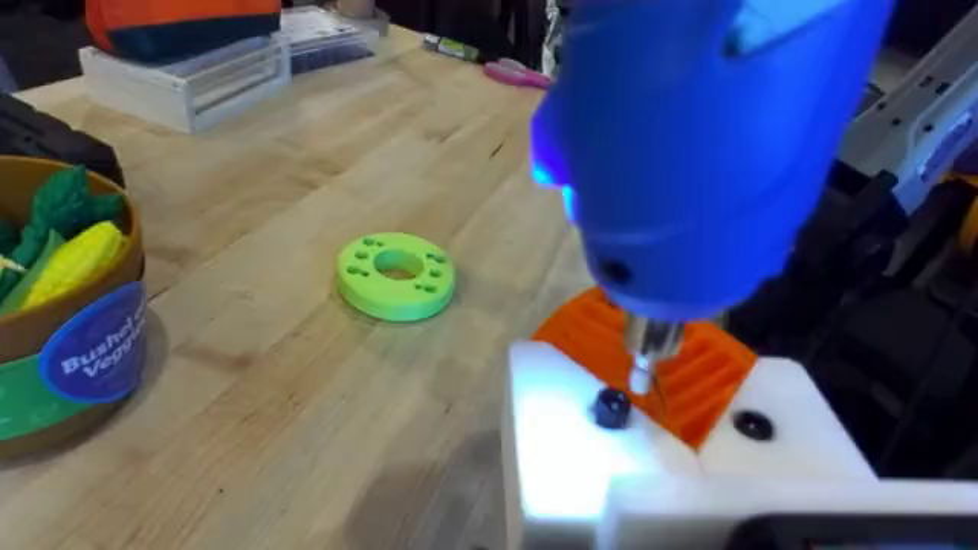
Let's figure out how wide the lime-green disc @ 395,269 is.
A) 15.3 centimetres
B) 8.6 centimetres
B
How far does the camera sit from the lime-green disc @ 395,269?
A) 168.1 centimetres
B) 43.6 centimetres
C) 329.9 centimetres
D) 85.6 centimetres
B
